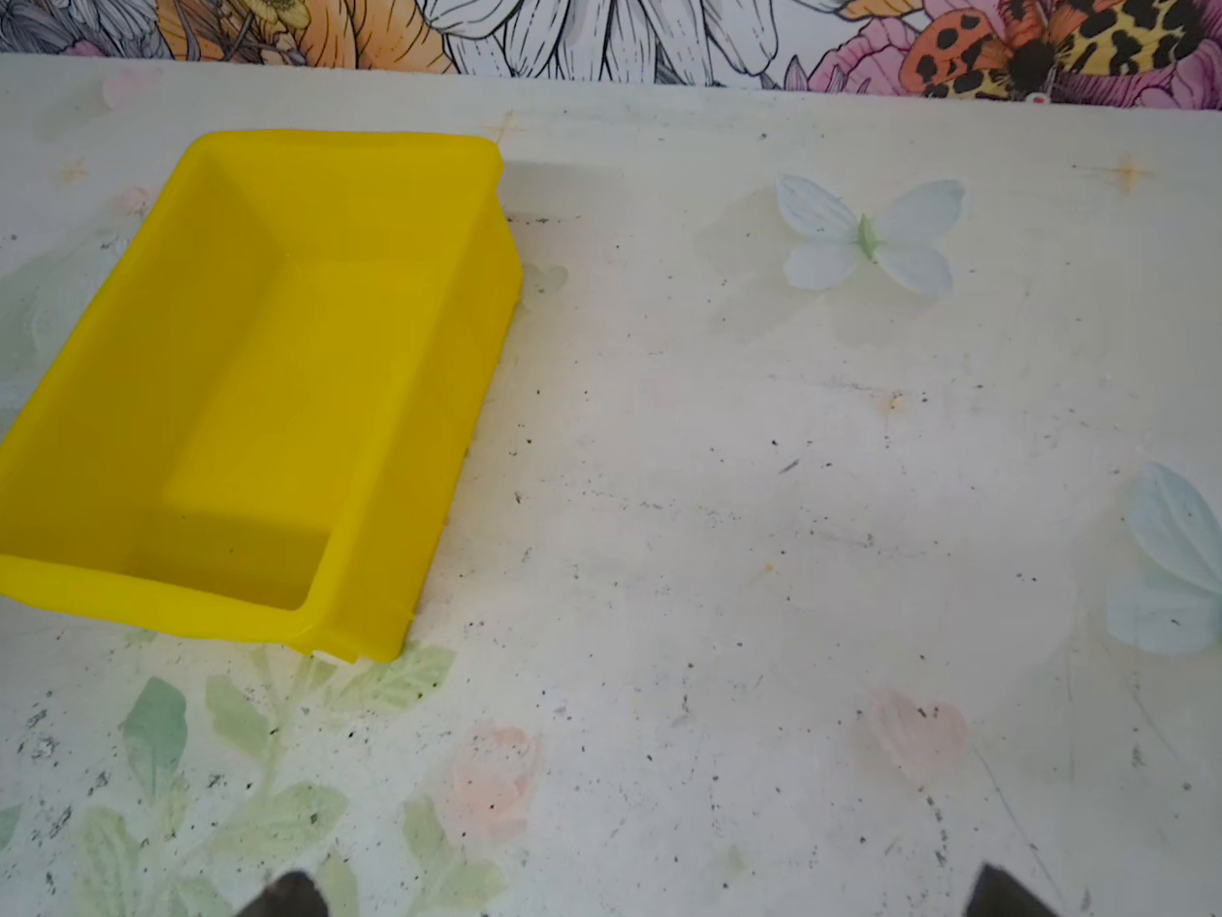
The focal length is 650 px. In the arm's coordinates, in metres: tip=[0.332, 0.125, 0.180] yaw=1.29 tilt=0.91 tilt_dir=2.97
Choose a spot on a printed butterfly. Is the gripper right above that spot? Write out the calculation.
Printed butterfly: pixel (1185, 606)
Going straight down, the gripper lands at: (698, 870)
Offset right in the image ~ 0.205 m
Offset up in the image ~ 0.090 m
Image right, in the arm's axes = (cos(yaw), sin(yaw)) = (cos(1.29), sin(1.29)) = (0.277, 0.961)
Image up, in the arm's axes = (-sin(yaw), cos(yaw)) = (-0.961, 0.277)
Move = offset right * image right + offset up * image up = 0.205 * (0.277, 0.961) + 0.090 * (-0.961, 0.277) = (-0.030, 0.222) m
Target = tip + move = (0.332, 0.125) + (-0.030, 0.222) = (0.302, 0.347) m
Distance to move = sqrt((-0.030)**2 + 0.222**2) = 0.224 m
Lined up (within 0.02 m)? 0.224 >= 0.02, so no
